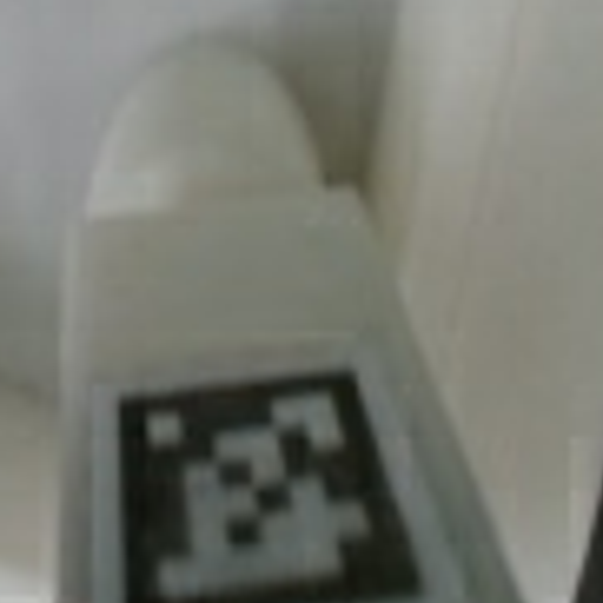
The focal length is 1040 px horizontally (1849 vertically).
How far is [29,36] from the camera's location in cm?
13.5

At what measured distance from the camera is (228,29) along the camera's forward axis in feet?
0.452

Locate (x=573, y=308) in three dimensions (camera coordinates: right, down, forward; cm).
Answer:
(3.1, 0.0, 12.2)

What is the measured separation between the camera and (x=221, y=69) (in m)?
0.132

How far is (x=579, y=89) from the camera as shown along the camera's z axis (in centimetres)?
11.7

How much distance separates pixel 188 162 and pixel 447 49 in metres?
0.030

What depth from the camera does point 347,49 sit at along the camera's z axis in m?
0.140

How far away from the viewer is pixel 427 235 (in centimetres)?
11.9

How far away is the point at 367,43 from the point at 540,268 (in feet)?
0.102

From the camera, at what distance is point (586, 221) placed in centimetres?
12.0

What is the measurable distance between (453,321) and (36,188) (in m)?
0.057

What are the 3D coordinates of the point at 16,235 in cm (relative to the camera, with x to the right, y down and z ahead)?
(-3.9, -0.5, 14.1)

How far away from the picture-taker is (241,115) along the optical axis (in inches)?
4.99

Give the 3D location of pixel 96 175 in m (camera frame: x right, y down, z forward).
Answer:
(-0.027, -0.009, 0.136)

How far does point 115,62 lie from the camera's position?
0.137 metres

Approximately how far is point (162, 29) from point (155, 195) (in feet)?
0.075
